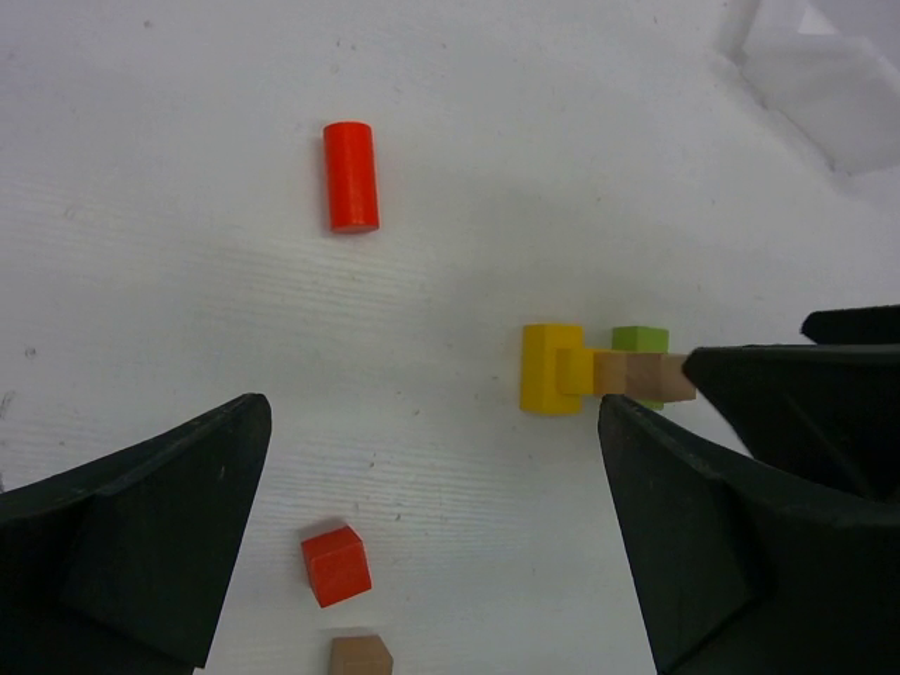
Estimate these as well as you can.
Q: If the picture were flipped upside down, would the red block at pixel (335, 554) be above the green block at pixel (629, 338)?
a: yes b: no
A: a
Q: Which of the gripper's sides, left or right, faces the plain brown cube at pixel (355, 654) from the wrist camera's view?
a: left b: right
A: a
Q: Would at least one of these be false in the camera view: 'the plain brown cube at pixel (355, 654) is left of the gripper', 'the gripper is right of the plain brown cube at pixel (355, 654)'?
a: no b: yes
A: a
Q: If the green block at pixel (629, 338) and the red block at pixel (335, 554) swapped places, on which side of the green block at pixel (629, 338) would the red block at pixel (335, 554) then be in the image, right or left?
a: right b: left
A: a
